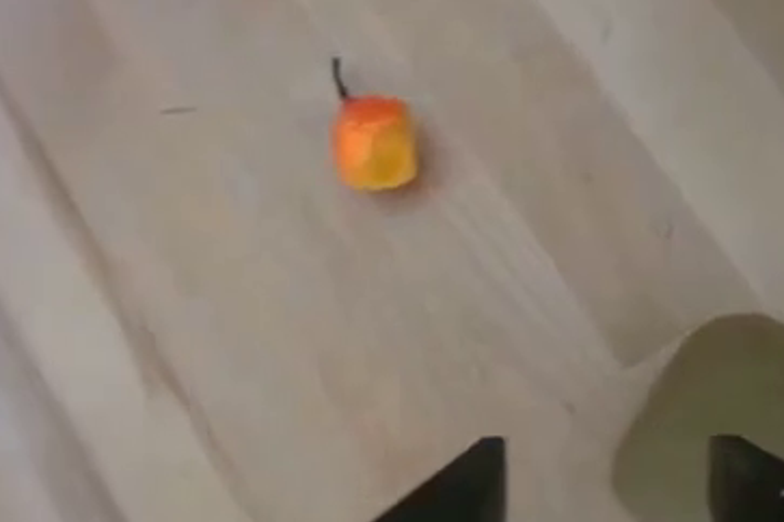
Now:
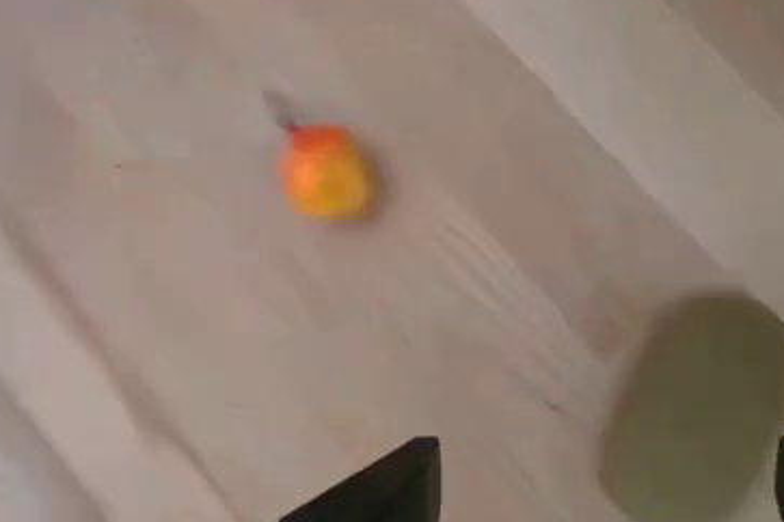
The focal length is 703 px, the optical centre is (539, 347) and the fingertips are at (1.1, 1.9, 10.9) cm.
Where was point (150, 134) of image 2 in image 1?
[196, 81]
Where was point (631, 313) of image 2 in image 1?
[661, 325]
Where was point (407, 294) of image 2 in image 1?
[436, 278]
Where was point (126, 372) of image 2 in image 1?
[136, 315]
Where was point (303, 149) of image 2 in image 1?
[358, 120]
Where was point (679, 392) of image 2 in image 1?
[702, 409]
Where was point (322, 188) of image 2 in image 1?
[374, 162]
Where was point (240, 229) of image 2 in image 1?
[276, 191]
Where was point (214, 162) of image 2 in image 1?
[260, 120]
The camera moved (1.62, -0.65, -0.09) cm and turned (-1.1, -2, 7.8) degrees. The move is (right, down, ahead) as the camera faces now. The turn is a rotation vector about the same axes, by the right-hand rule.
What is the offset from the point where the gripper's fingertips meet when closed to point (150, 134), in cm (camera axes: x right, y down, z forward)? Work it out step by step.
In image 1: (196, 81)
Lens distortion: small
Corrected for the turn = (196, 81) rotated by (1.1, 2, -7.8) degrees = (190, 117)
Disparity in x = 190 − 150 = 40 px
Pixels from centre = 190 − 539 = -349 px
Depth = (focal length × move right − pixels from centre × move ahead) ÷ disparity = (703 × 1.62 − (-349) × (-0.09)) ÷ 40 = (1138.86 − 31.41) ÷ 40 = 1107.45 ÷ 40 = 27.7 cm
Right of the camera ≈ -15.5 cm
Down from the camera ≈ -8.5 cm
From the fingertips = (right, down, depth) − fingertips = (-15.5, -8.5, 27.7) − (1.1, 1.9, 10.9) = (-16.6, -10.4, 16.8) cm
Is that point where the fingertips would close? no
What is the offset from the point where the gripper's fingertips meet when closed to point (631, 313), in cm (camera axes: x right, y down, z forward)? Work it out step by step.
In image 1: (661, 325)
Lens distortion: small
Corrected for the turn = (661, 325) rotated by (1.1, 2, -7.8) degrees = (681, 293)
Disparity in x = 681 − 631 = 50 px
Pixels from centre = 681 − 539 = 142 px
Depth = (focal length × move right − pixels from centre × move ahead) ÷ disparity = (703 × 1.62 − 142 × (-0.09)) ÷ 50 = (1138.86 − (-12.78)) ÷ 50 = 1151.64 ÷ 50 = 23.0 cm
Right of the camera = (x − centre x) × depth ÷ focal length = (631 − 539) × 23.0 ÷ 703 = 3.0 cm
Down from the camera = (y − centre y) × depth ÷ focal length = (313 − 347) × 23.0 ÷ 703 = -1.1 cm
From the fingertips = (right, down, depth) − fingertips = (3.0, -1.1, 23.0) − (1.1, 1.9, 10.9) = (1.9, -3.0, 12.1) cm
Is that point where the fingertips would close? no
